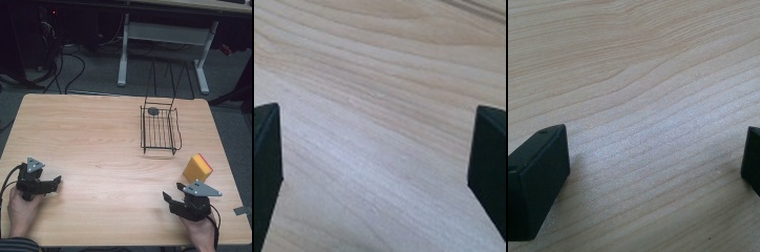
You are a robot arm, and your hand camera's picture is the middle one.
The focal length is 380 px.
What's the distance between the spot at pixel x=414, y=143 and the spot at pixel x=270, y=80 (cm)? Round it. 8cm.
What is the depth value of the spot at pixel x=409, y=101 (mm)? 181mm.
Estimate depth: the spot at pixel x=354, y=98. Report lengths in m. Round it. 0.18m.
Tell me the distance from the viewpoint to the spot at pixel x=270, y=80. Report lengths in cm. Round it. 18cm.
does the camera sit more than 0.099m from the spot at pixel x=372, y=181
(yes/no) Yes.
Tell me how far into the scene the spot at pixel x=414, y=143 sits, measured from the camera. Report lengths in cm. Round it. 17cm.
